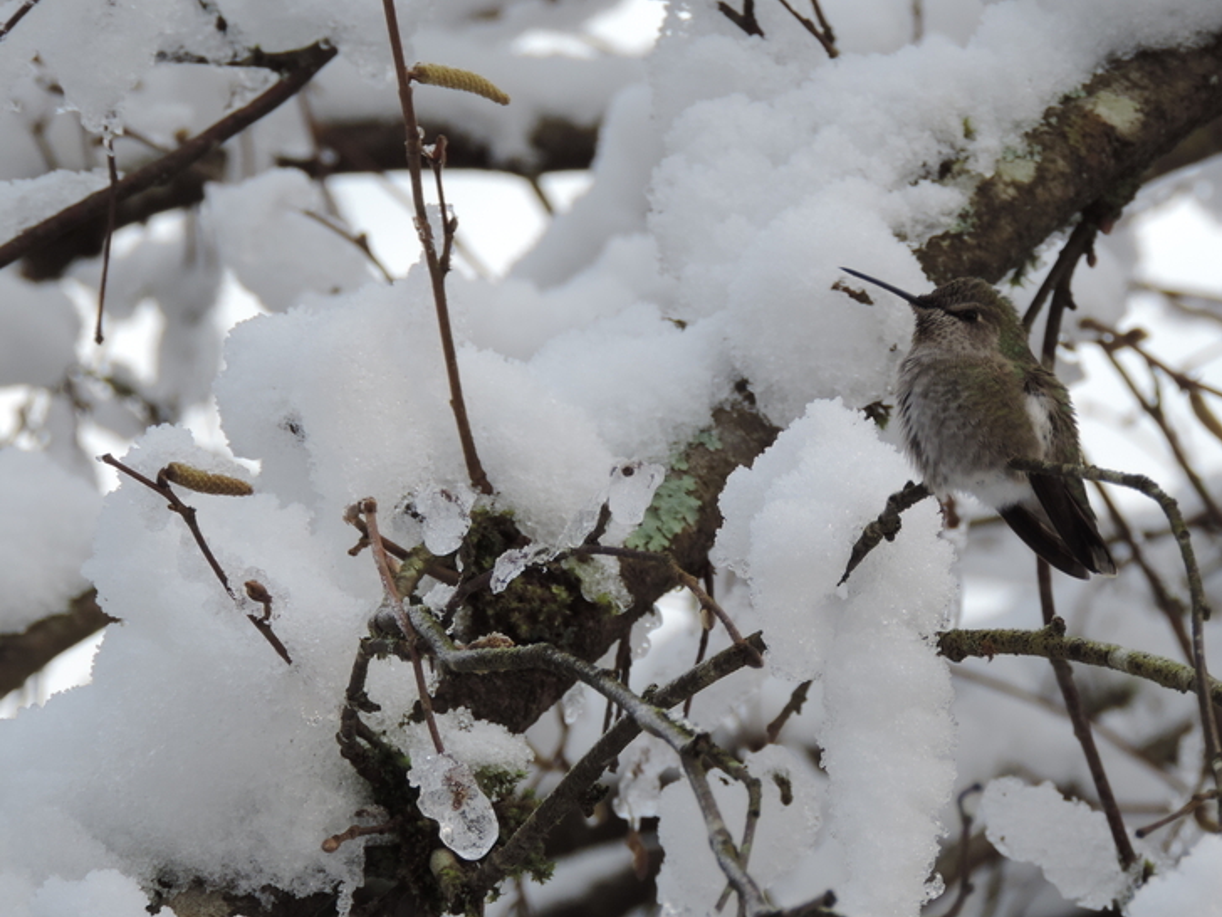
Along the viewing direction, how far away is the dark brown stem @ <1046, 585>?
48.2cm.
How far does the surface at <907, 768> lie from the point of view of this shot?
32.7cm.
Check whether the distance from the camera to the small bird perched on branch exceeds 60cm. Reply YES or NO.
NO.
Let me know the depth of the surface at <234, 822>.
33.9cm.
How far would I have to move to get from the small bird perched on branch @ <994, 419> to the dark brown stem @ <1046, 585> in a straight line?
6.6cm.
The surface at <94, 803> — depth?
33.6cm.
